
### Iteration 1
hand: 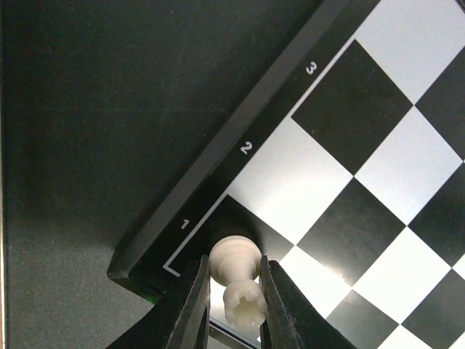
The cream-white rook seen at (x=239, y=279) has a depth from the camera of 82 mm.
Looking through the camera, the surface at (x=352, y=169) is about 98 mm away.
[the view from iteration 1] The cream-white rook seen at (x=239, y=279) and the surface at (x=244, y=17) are 84 mm apart.

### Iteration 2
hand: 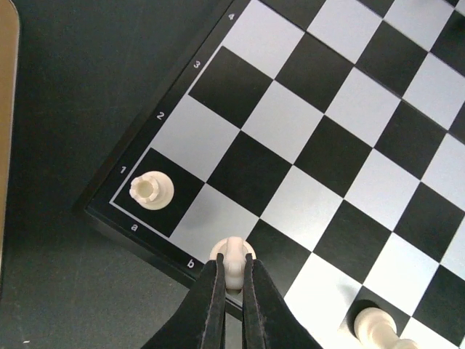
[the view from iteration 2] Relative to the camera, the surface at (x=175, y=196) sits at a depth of 137 mm.
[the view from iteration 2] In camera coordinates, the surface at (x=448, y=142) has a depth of 154 mm.
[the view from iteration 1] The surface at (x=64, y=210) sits 100 mm from the camera.
